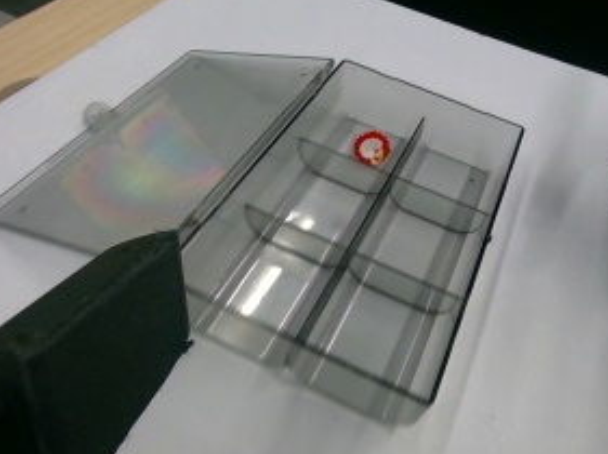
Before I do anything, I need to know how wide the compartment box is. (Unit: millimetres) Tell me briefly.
The width of the compartment box is 251 millimetres.
